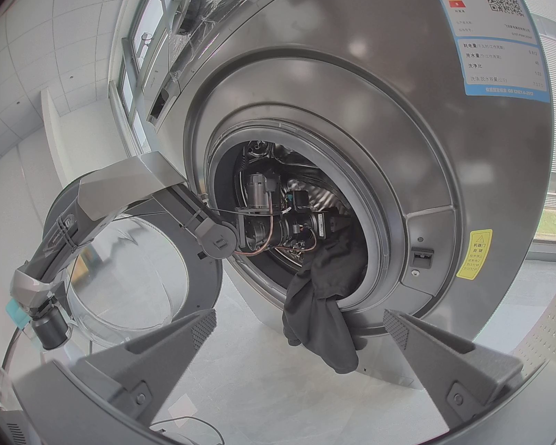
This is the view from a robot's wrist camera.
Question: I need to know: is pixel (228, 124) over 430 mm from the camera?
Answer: no

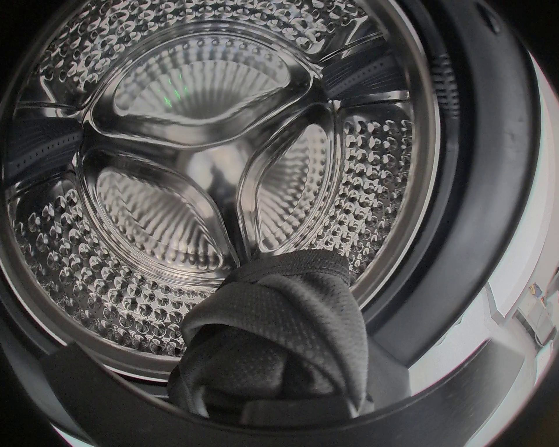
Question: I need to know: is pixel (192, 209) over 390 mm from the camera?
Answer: no

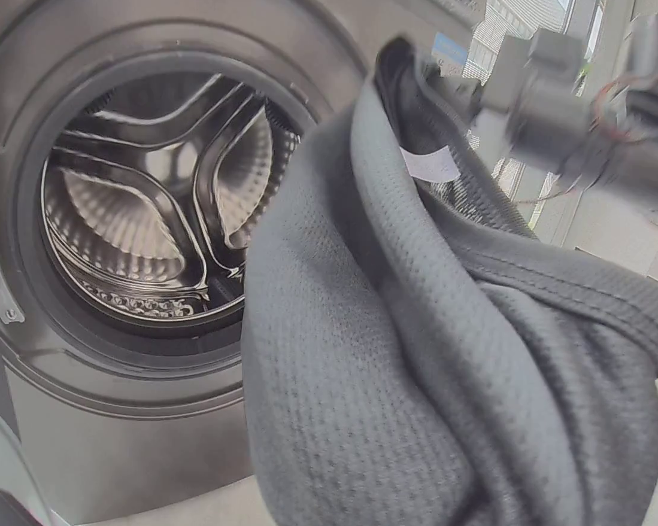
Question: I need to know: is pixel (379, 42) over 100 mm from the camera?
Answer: yes

